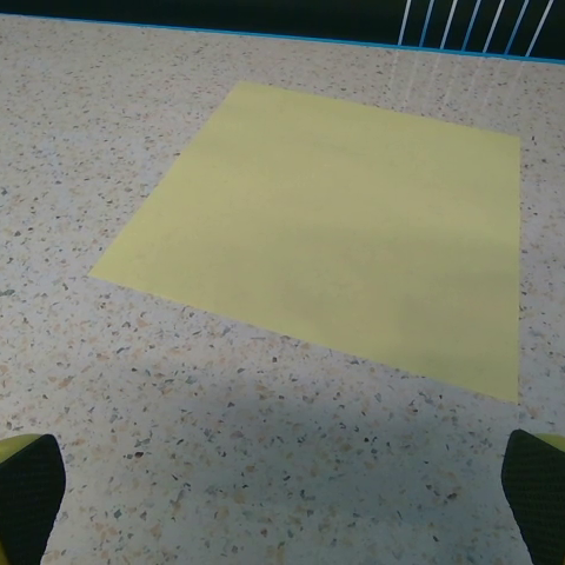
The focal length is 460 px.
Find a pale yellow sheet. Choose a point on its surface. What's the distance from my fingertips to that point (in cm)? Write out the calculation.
Where the fingertips would meet: at (284, 458), depth ≈ 9.3 cm
Pale yellow sheet: at (344, 226), depth ≈ 24.4 cm
Forward = object depth − fingertip depth = 24.4 − 9.3 = 15.1 cm
Right of the fingertips ≈ 3.4 cm
Down from the fingertips ≈ -6.7 cm
Total distance = √(forward² + right² + down²) = √(15.1² + 3.4² + (-6.7)²) = 16.9 cm
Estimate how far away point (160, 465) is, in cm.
16.5
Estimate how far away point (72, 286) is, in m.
0.213
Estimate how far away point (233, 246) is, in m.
0.233
